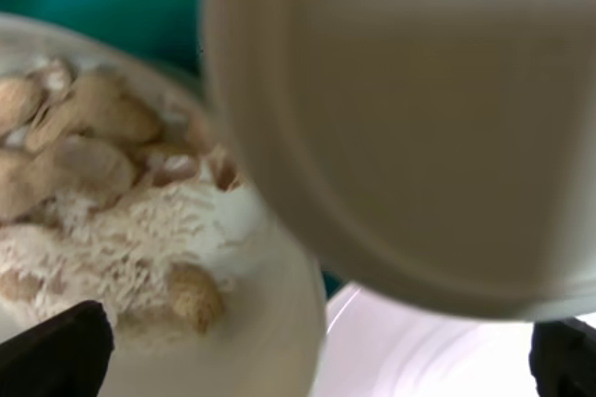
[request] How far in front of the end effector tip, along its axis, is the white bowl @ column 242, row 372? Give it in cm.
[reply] 2.4 centimeters
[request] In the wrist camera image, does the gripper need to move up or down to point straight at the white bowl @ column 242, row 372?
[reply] down
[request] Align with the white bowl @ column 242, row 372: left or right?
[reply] left
